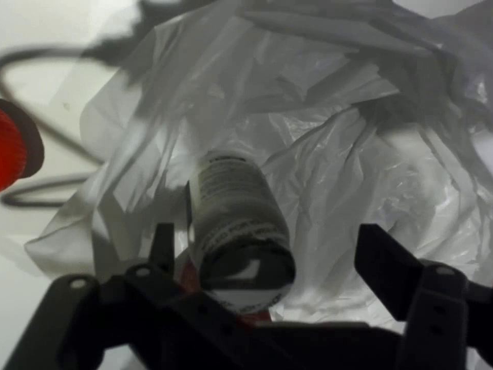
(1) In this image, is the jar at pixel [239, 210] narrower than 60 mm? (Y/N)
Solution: Y
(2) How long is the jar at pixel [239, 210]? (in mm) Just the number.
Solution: 77
